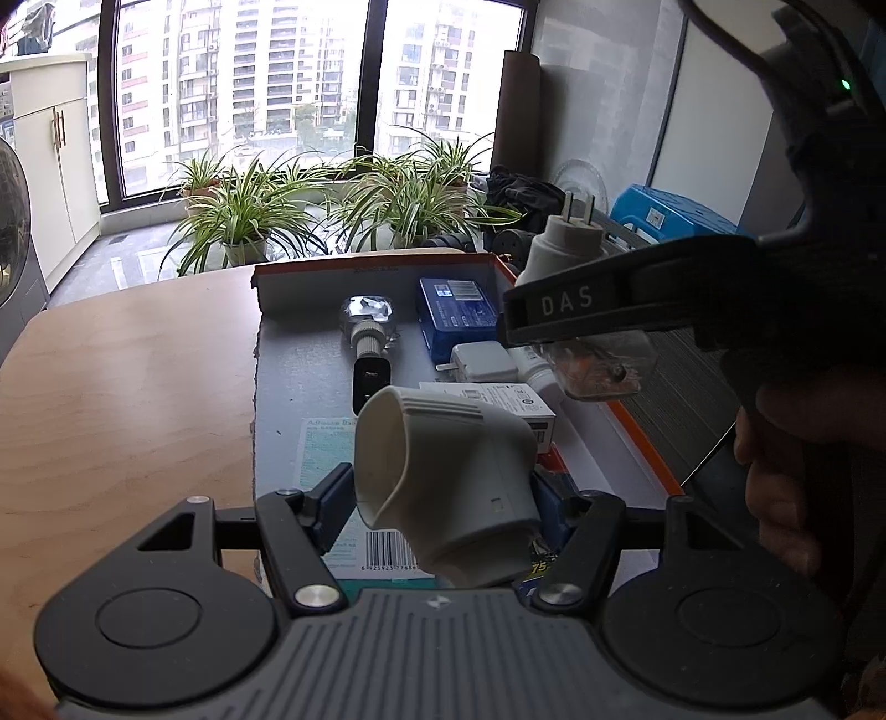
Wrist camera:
- What gripper opening do I need for the white angled plastic cap at (443, 477)?
- ~0.058 m
- Which is the more faraway one, the grey orange-rimmed tray at (299, 366) or the white angled plastic cap at (443, 477)?
- the grey orange-rimmed tray
